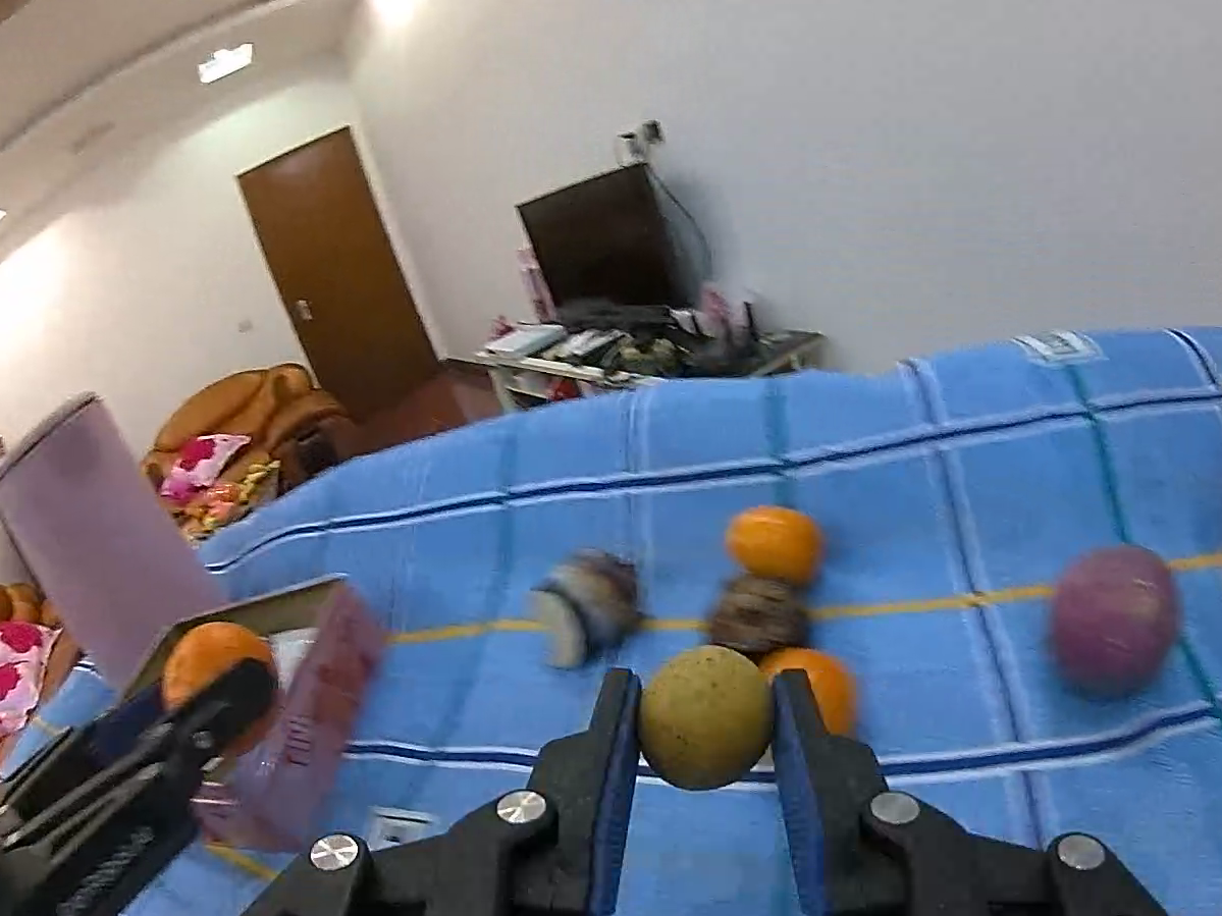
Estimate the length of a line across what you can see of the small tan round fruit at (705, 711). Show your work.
Actual size ≈ 2.6 cm
Edges: (705, 645), (705, 789)
Apparent size = 789 − 645 = 144 px
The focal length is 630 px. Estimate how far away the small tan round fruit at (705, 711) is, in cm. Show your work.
Distance = focal length × actual size ÷ apparent size = 630 × 2.6 ÷ 144 = 11.4 cm
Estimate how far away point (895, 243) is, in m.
1.227
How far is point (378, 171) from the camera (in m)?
3.367
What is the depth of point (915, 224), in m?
1.160
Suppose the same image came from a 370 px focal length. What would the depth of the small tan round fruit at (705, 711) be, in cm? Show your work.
Distance = focal length × actual size ÷ apparent size = 370 × 2.6 ÷ 144 = 6.7 cm
